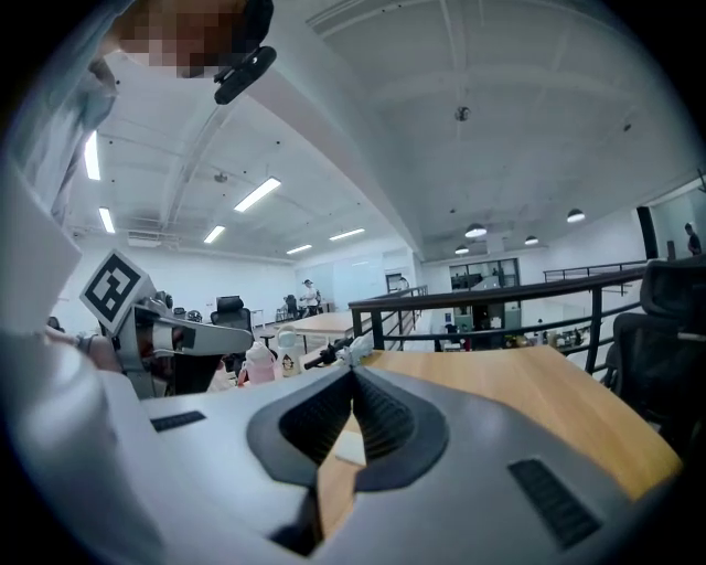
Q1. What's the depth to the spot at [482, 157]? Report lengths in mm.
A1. 2213

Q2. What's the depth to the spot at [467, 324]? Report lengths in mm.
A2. 5834

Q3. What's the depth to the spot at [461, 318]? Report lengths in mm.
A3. 6006

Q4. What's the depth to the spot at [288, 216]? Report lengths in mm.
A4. 4593

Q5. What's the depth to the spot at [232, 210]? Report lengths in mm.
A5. 3637

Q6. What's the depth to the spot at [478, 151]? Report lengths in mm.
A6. 2118

